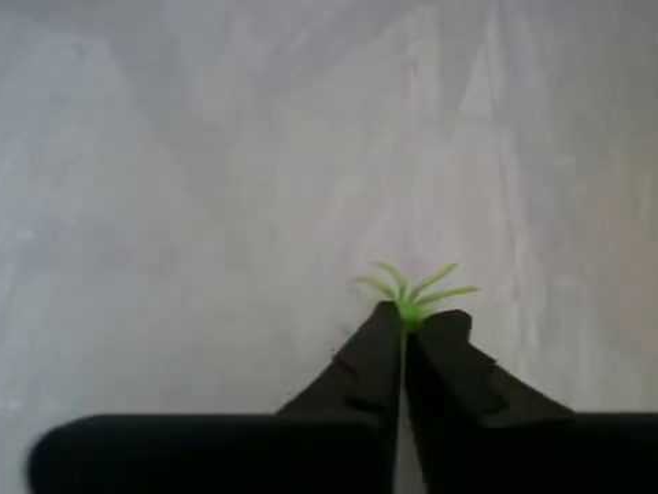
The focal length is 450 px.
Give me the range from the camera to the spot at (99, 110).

About 138 mm.

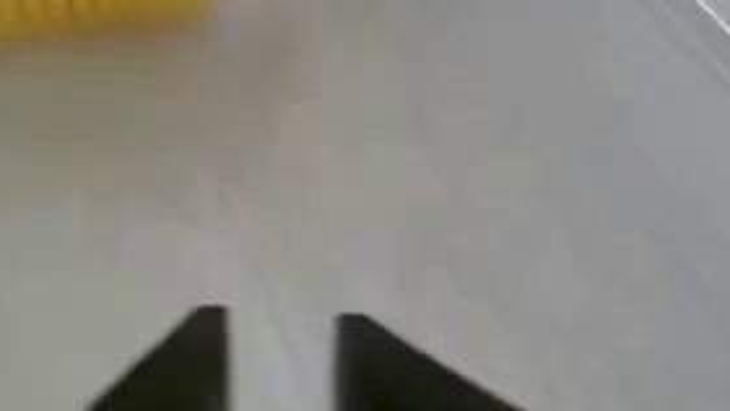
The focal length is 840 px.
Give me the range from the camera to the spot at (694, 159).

About 263 mm.

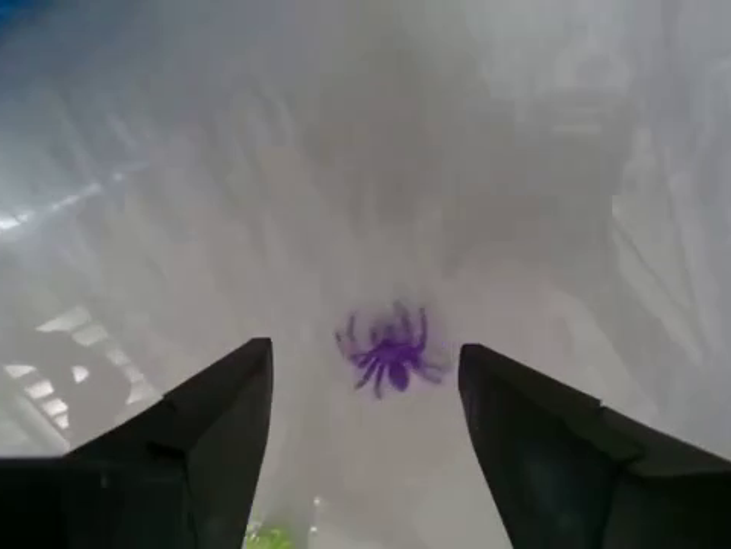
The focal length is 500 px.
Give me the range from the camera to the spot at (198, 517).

About 62 mm.

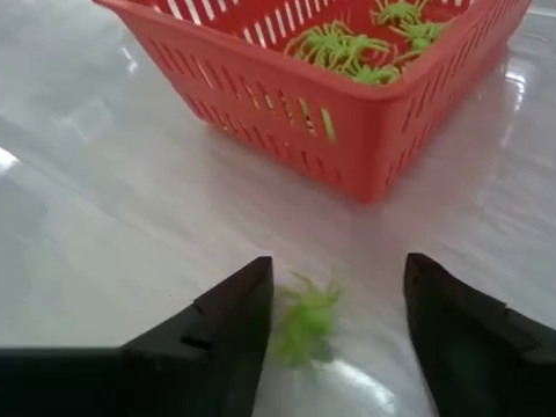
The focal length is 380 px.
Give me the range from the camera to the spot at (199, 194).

About 154 mm.

